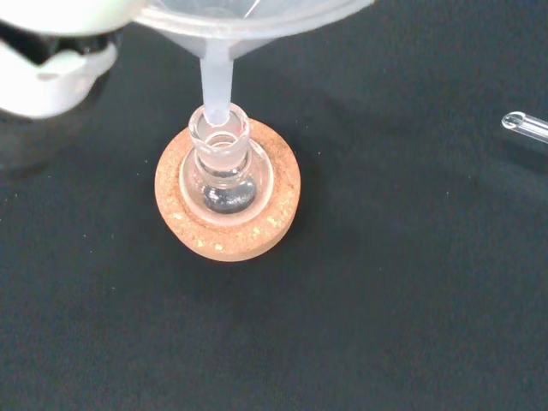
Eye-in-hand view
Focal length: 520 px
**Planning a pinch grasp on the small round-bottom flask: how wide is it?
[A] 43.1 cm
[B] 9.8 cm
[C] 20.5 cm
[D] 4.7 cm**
[D]

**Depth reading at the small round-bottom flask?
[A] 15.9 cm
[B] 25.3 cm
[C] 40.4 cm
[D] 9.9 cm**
[B]

